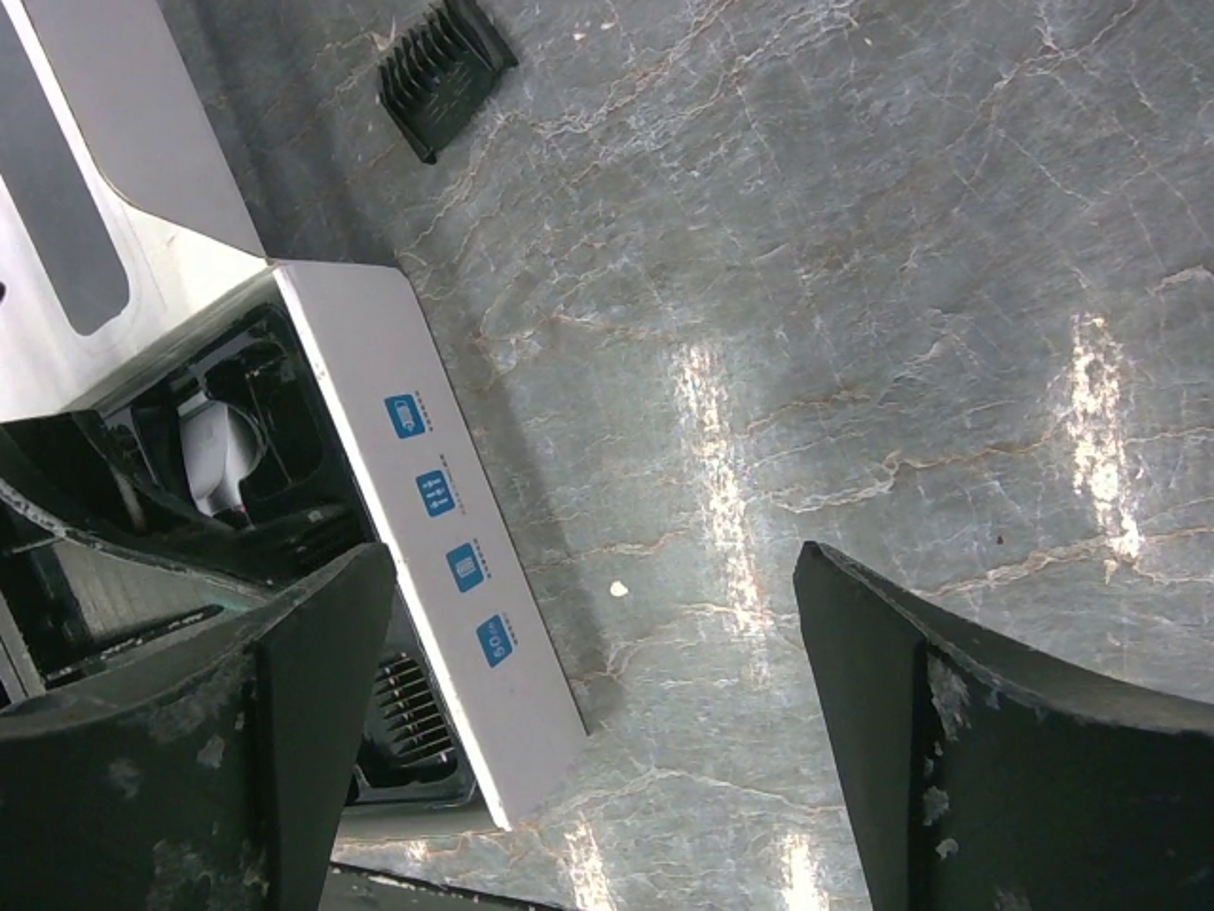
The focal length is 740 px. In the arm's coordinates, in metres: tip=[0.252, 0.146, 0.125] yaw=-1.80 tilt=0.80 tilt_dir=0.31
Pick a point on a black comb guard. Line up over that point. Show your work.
Black comb guard: at (444, 67)
Where the gripper would land: (753, 458)
Error right in the image ≈ -0.111 m
Error up in the image ≈ 0.132 m
Image right, in the arm's axes = (cos(yaw), sin(yaw)) = (cos(-1.80), sin(-1.80)) = (-0.227, -0.974)
Image up, in the arm's axes = (-sin(yaw), cos(yaw)) = (0.974, -0.227)
Move = error right × image right + error up × image up = -0.111 × (-0.227, -0.974) + 0.132 × (0.974, -0.227) = (0.154, 0.078) m
Target = tip + move = (0.252, 0.146) + (0.154, 0.078) = (0.406, 0.224) m
Length of the move = √(0.154² + 0.078²) = 0.173 m
Lined up to begin with (within 0.02 m)? 0.173 ≥ 0.02, so no
